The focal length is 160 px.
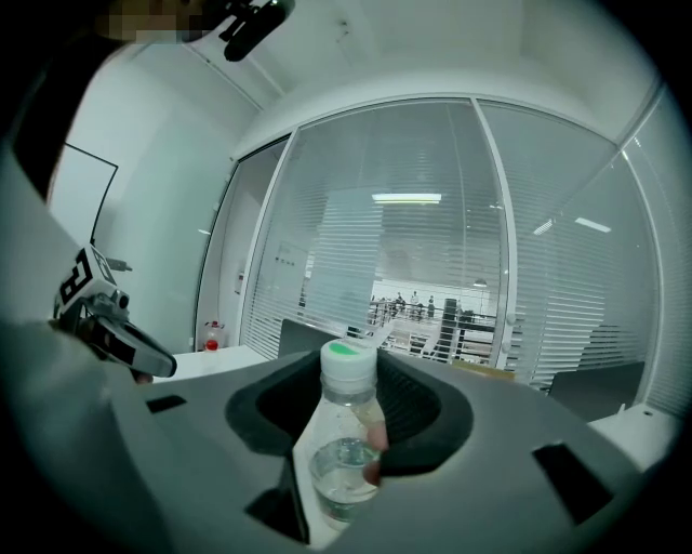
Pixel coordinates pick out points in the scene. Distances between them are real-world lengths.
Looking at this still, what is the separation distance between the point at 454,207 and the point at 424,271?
285 mm

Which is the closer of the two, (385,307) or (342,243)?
(385,307)

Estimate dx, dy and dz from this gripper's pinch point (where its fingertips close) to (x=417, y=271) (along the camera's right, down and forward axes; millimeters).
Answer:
(271, -56, 475)

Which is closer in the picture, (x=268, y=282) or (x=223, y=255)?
(x=268, y=282)

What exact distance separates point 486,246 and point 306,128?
1406mm

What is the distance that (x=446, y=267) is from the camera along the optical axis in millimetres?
538

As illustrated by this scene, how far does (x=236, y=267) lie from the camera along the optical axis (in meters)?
1.890

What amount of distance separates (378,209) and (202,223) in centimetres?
166.9

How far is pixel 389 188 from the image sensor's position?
0.670 meters

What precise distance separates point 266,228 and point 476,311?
1.142 meters

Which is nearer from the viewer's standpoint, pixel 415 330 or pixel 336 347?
pixel 336 347

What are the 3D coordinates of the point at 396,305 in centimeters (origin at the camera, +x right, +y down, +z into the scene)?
(18.6, 12.9, 59.8)

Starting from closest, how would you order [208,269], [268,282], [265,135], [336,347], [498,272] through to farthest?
[336,347], [498,272], [268,282], [265,135], [208,269]

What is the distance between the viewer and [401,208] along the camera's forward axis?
638 mm

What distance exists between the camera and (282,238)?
2.886ft

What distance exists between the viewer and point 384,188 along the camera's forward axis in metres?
0.680

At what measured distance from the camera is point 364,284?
2.176 feet

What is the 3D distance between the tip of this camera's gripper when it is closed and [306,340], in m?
0.610

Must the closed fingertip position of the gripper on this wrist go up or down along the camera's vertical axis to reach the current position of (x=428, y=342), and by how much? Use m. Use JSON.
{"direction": "down", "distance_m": 0.201}

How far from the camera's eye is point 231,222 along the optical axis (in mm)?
1769

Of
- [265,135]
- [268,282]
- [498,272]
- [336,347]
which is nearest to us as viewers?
[336,347]

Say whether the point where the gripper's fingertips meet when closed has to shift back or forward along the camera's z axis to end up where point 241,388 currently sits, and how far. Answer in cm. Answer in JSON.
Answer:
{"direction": "back", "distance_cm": 5.5}

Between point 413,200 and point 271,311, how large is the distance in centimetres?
88.4

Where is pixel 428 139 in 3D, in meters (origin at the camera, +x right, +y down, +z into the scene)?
(0.403, -0.659, 0.624)

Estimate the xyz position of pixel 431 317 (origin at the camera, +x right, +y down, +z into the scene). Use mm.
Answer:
(304, 164, 535)

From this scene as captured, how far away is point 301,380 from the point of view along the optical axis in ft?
0.258

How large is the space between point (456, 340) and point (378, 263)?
16.13 inches
